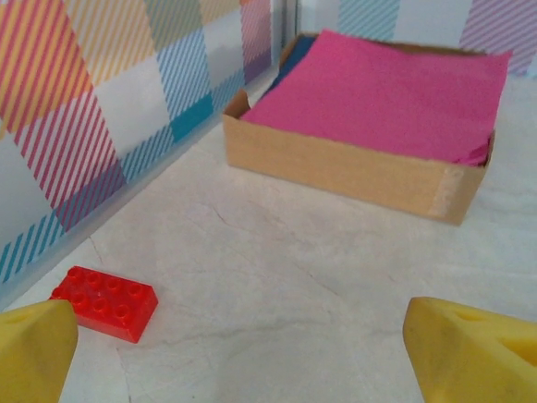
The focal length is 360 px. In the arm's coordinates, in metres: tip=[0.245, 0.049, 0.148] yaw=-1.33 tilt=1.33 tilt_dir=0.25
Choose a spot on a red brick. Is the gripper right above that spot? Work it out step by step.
Red brick: at (104, 302)
Going straight down, the gripper lands: below the image
Gap right in the image ~ -0.088 m
Gap up in the image ~ 0.077 m
Image right, in the arm's axes = (cos(yaw), sin(yaw)) = (cos(-1.33), sin(-1.33)) = (0.238, -0.971)
Image up, in the arm's axes = (-sin(yaw), cos(yaw)) = (0.971, 0.238)
Move = gap right * image right + gap up * image up = -0.088 * (0.238, -0.971) + 0.077 * (0.971, 0.238) = (0.054, 0.104) m
Target = tip + move = (0.245, 0.049) + (0.054, 0.104) = (0.299, 0.153) m
Length of the move = sqrt(0.054**2 + 0.104**2) = 0.117 m
Lined up (within 0.02 m)? 0.117 >= 0.02, so no
